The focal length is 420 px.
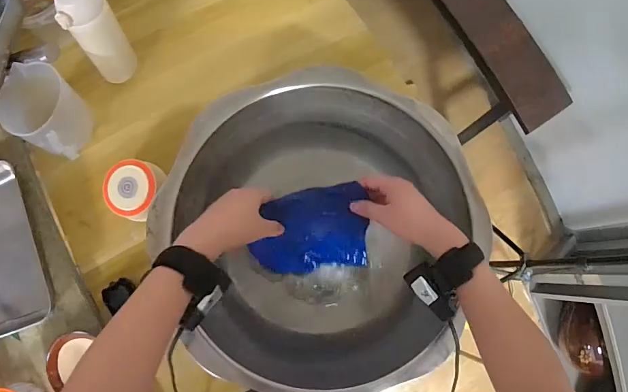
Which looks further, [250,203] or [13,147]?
[13,147]

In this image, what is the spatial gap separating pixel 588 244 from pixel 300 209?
4.182 feet

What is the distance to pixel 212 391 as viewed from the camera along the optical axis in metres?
0.558

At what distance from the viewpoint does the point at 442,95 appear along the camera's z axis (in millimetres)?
1424

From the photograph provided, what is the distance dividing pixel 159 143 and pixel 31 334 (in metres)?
0.360

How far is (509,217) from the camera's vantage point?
1.418 metres

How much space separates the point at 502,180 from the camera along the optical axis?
4.733ft

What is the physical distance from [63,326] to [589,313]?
4.675 ft

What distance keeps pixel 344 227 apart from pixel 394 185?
90 mm

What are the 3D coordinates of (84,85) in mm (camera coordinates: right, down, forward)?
(-380, -193, 613)

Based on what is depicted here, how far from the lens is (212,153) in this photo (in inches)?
21.26

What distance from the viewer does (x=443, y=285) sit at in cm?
41.2

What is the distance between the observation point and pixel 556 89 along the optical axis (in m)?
1.046

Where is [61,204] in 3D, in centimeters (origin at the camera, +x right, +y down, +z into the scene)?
(-38.3, 1.1, 55.9)

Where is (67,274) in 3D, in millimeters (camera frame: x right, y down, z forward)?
(-359, 115, 532)

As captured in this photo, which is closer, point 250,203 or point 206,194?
point 250,203

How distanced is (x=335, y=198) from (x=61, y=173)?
1.385 feet

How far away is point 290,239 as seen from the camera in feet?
1.700

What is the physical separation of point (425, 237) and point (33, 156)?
58.3cm

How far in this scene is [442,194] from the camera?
0.578 m
